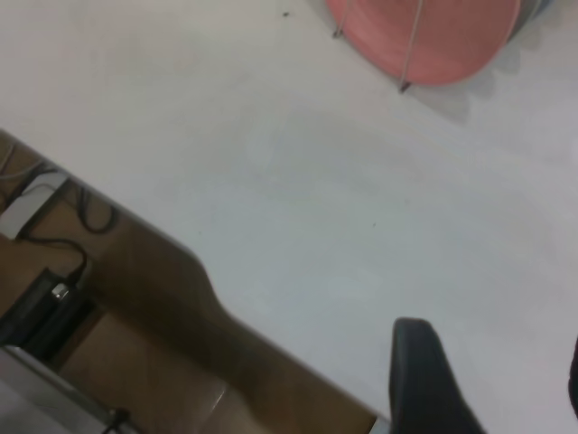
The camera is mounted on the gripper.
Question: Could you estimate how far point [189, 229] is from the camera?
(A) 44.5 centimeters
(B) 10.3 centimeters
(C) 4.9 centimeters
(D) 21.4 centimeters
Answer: (A) 44.5 centimeters

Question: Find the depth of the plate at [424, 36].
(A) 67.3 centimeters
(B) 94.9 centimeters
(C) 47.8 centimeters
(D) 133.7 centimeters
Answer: (C) 47.8 centimeters

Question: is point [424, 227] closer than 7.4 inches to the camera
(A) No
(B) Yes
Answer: (A) No

